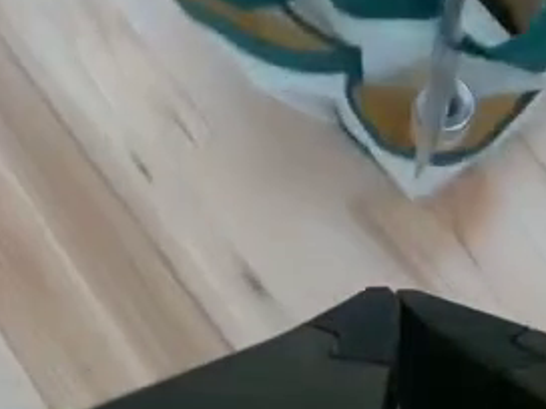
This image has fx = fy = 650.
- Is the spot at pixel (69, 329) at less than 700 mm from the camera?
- yes
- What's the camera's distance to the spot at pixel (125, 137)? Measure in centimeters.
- 31.4 cm
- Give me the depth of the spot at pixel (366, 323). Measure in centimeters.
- 7.8 cm
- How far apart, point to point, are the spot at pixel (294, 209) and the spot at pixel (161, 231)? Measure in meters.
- 0.060 m
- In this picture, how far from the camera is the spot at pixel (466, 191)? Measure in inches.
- 10.9 in
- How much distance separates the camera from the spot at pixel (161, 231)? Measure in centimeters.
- 29.8 cm
